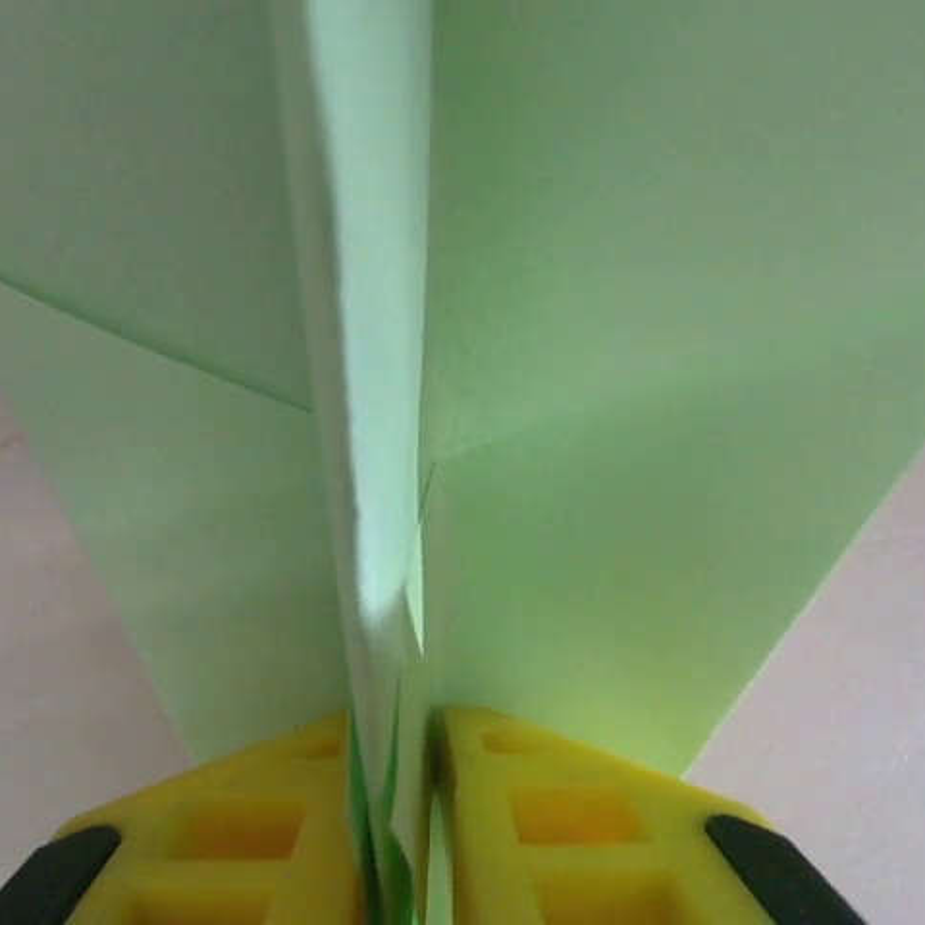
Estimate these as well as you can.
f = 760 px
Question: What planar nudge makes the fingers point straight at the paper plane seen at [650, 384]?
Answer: Shift it 1.0 in to the right and 1.7 in up.

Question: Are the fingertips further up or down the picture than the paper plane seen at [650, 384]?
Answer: In the picture, the fingertips appear further down.

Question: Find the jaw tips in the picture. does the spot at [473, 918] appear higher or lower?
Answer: In the picture, the spot at [473, 918] appears lower than the jaw tips.

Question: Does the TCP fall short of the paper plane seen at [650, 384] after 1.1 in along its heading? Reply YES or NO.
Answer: NO

